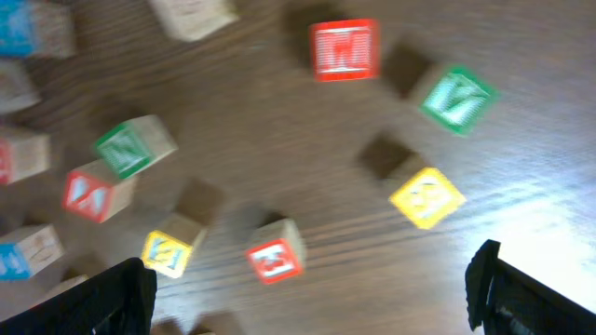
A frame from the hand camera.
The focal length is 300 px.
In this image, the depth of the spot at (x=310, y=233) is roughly 232mm.
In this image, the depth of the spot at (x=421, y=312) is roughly 245mm.
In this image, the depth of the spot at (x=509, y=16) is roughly 176mm.
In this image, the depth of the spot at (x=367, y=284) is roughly 241mm.
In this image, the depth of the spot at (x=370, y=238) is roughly 229mm.
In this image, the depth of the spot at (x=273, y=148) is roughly 214mm.
